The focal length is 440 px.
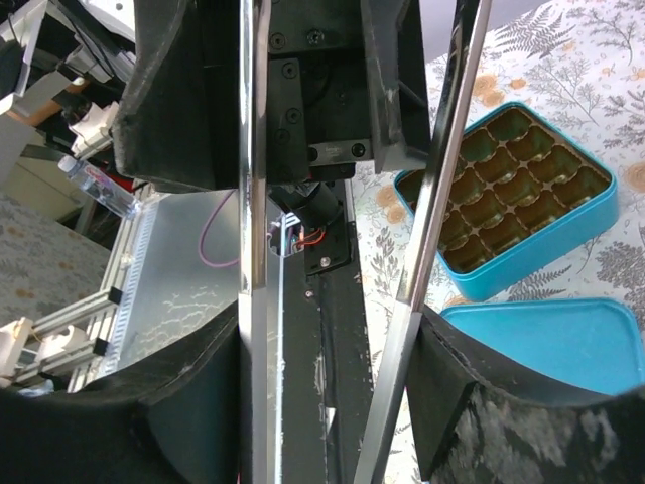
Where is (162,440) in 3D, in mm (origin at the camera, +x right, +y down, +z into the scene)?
(-23, 28, 62)

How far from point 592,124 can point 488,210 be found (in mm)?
176

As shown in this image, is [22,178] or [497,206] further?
[22,178]

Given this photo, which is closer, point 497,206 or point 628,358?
point 628,358

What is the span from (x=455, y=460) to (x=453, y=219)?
1.429ft

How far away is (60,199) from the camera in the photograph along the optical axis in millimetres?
2547

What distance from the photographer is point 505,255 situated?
1.380ft

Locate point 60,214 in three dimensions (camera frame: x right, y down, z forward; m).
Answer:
(-1.489, -0.158, 2.504)

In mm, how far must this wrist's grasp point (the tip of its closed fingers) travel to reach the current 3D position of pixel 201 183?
61

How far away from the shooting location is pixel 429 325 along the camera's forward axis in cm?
10.8

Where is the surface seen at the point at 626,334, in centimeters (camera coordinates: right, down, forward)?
(27.0, 8.2, 37.6)

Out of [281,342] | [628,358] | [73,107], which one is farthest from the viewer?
[73,107]

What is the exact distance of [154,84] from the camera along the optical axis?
115mm

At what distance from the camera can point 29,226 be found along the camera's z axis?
2.141m

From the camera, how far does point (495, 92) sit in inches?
24.38

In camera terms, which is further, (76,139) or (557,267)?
(76,139)

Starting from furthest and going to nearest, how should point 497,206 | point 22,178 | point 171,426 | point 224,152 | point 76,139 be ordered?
point 22,178 → point 76,139 → point 497,206 → point 224,152 → point 171,426

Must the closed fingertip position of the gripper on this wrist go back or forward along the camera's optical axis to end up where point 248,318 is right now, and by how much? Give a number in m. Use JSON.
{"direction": "back", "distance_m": 0.034}

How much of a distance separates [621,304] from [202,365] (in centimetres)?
43.2

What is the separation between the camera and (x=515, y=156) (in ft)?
1.644

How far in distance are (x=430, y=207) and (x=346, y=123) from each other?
0.086m

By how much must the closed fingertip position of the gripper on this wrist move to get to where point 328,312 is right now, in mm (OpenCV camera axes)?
(5, 71, 416)

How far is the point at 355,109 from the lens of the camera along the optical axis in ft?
0.601

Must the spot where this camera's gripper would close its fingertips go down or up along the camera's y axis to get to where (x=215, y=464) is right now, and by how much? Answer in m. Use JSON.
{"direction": "down", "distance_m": 0.025}

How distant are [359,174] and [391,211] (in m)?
0.105

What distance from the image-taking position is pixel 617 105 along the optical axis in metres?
0.506

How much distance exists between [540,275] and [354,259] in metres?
0.233
